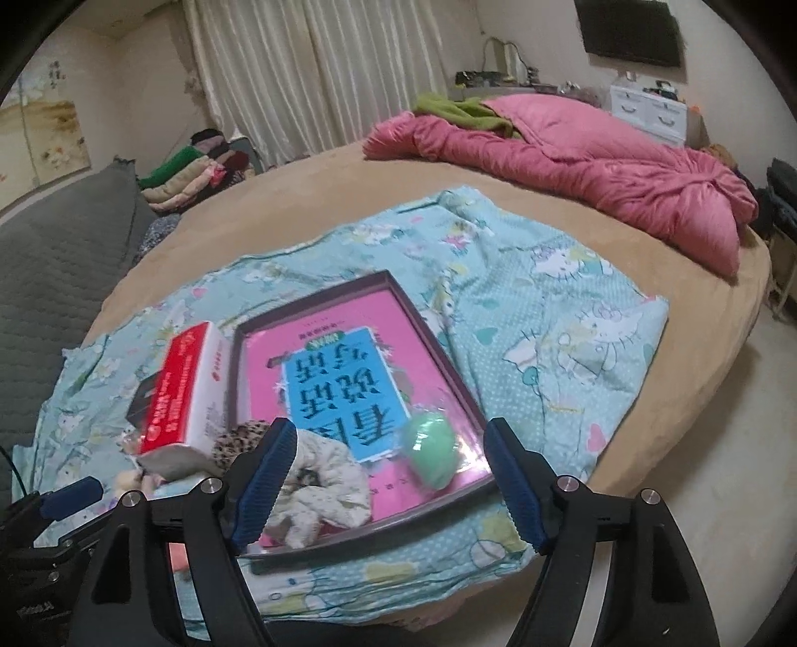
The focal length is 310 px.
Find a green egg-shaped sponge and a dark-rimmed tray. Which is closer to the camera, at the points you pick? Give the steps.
Green egg-shaped sponge: pixel (431, 451), depth: about 21.2 cm
Dark-rimmed tray: pixel (390, 340), depth: about 35.2 cm
Compare the depths: 21.2 < 35.2
Answer: green egg-shaped sponge
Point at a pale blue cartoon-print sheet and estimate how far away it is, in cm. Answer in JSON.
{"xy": [548, 309], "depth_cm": 32.8}
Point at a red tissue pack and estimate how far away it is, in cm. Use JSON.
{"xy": [185, 393], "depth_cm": 24.2}
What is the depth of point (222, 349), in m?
0.329
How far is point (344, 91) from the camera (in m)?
2.083
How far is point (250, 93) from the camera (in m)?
1.780
